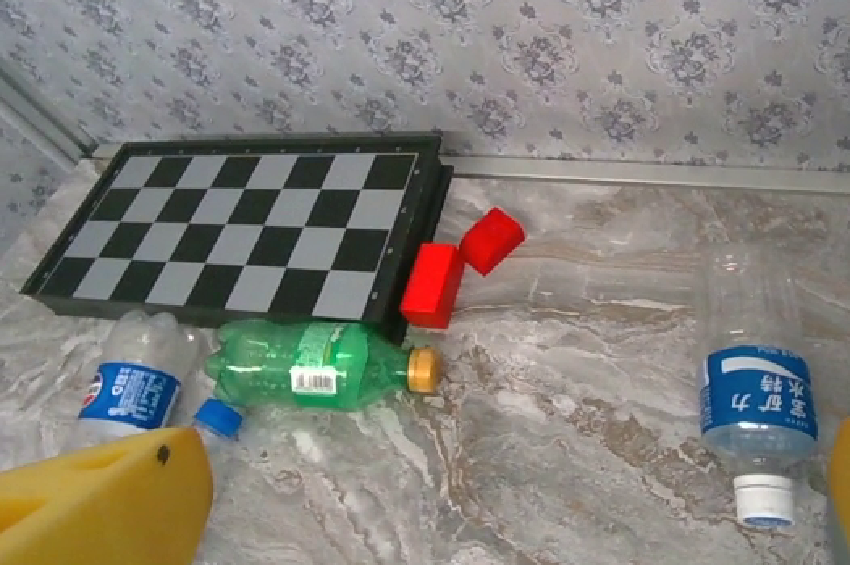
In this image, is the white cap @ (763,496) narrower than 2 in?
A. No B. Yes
B. Yes

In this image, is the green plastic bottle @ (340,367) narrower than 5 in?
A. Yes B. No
A. Yes

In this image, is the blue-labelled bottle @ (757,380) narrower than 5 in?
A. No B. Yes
B. Yes

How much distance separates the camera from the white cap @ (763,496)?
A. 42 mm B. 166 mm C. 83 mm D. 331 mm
D. 331 mm

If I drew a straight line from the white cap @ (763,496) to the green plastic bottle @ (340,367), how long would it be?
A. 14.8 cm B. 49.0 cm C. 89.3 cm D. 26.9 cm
D. 26.9 cm

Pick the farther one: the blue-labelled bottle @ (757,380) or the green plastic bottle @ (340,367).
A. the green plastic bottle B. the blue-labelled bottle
A. the green plastic bottle

